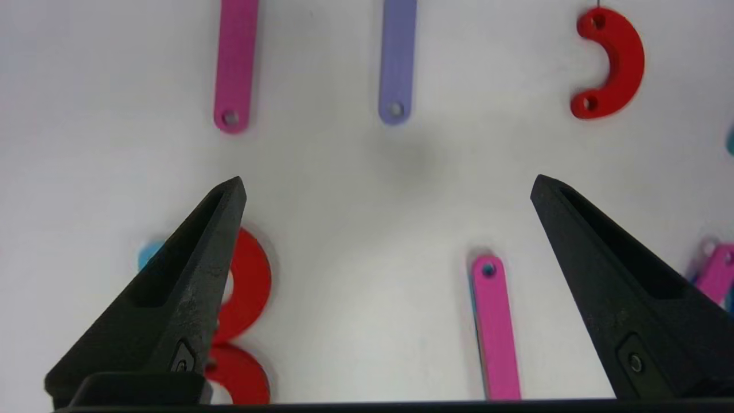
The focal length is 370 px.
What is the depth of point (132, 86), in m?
0.201
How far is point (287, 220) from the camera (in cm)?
21.6
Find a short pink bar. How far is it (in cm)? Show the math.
Position in the image: (234, 69)
Edges: (217, 65), (253, 67)
Apparent span = √((253 - 217)² + (67 - 65)²) = 36 px
Actual span ≈ 1.9 cm
Distance from the camera = focal length · actual span / apparent span = 370 · 1.9 / 36 = 19.5 cm
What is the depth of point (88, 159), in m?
0.200
